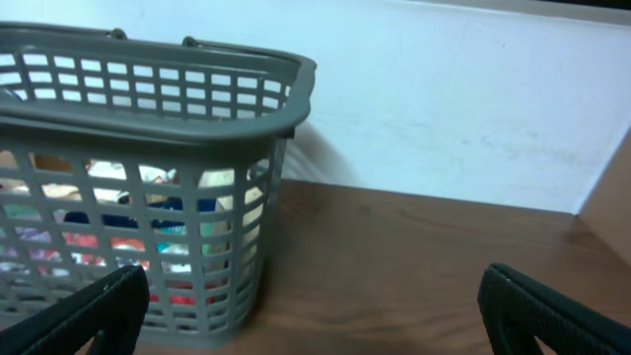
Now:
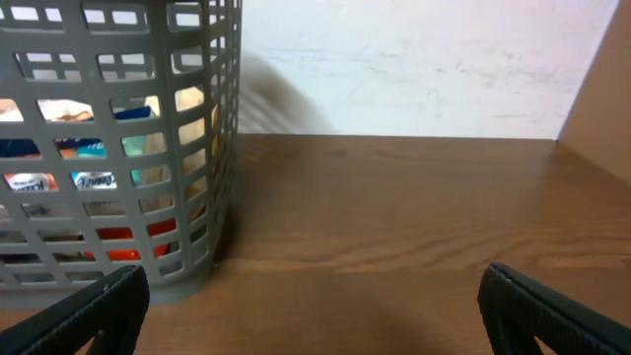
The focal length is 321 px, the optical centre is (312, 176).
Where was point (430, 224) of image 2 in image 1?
[437, 297]
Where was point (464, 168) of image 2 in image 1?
[479, 238]
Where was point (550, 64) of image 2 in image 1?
[575, 146]
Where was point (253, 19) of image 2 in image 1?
hidden
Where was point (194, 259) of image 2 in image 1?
[235, 319]
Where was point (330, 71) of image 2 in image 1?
[364, 133]
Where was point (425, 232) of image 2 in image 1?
[432, 305]
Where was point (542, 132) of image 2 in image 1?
[563, 206]
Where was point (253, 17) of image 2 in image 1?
hidden
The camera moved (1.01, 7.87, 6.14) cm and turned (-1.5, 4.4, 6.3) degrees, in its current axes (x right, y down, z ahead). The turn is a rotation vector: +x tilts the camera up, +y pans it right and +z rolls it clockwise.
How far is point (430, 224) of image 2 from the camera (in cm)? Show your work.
Match in image 1: (437, 297)
Lens distortion: small
Corrected for the turn = (437, 297) rotated by (1.5, -4.4, -6.3) degrees = (420, 272)
Shift in y = 272 - 224 = 48 px
Pixels from centre = 272 - 176 = 96 px
Depth = (focal length * move down - pixels from centre * move ahead) / shift = (321 * 7.87 - 96 * 6.14) / 48 = (2526.27 - 589.44) / 48 = 1936.83 / 48 = 40.4 cm
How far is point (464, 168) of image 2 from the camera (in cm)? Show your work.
Match in image 1: (479, 238)
Lens distortion: small
Corrected for the turn = (479, 238) rotated by (1.5, -4.4, -6.3) degrees = (453, 211)
Shift in y = 211 - 168 = 43 px
Pixels from centre = 211 - 176 = 35 px
Depth = (focal length * move down - pixels from centre * move ahead) / shift = (321 * 7.87 - 35 * 6.14) / 43 = (2526.27 - 214.9) / 43 = 2311.37 / 43 = 53.8 cm
